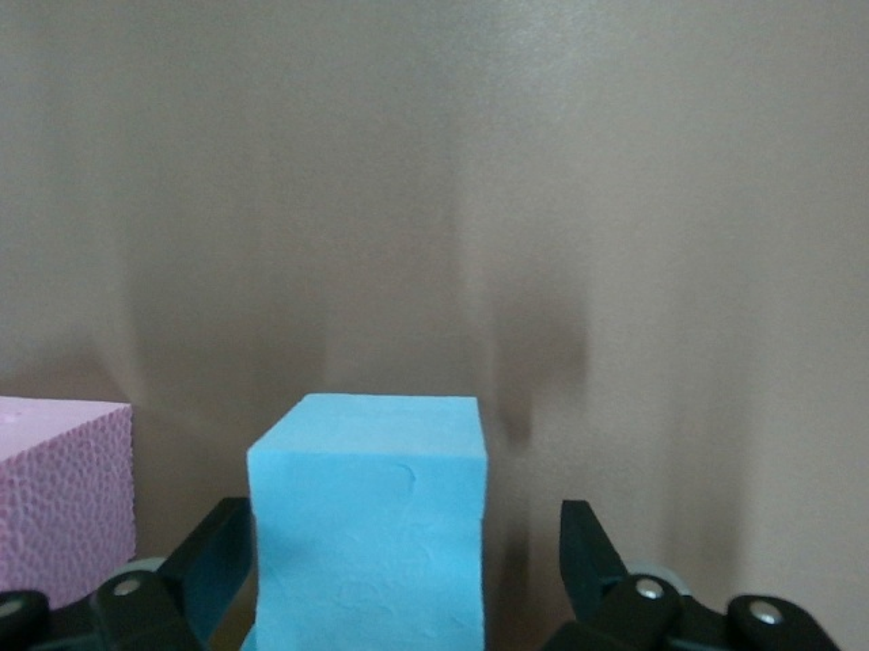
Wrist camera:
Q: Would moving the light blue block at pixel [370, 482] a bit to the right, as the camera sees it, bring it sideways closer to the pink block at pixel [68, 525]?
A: no
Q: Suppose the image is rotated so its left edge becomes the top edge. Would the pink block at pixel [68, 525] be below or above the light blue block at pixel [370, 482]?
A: above
